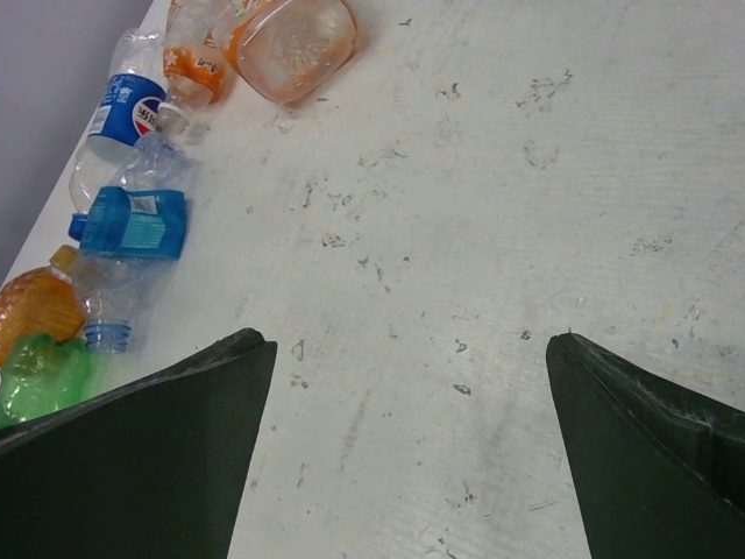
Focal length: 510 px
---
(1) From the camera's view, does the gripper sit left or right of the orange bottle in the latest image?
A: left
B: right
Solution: B
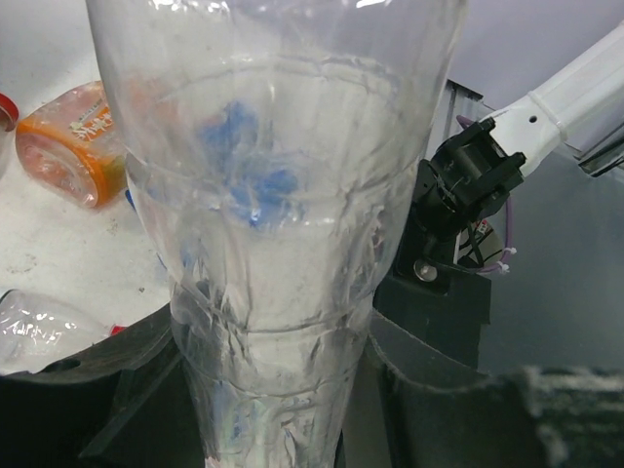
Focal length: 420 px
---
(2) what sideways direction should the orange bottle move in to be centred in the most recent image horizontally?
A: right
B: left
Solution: A
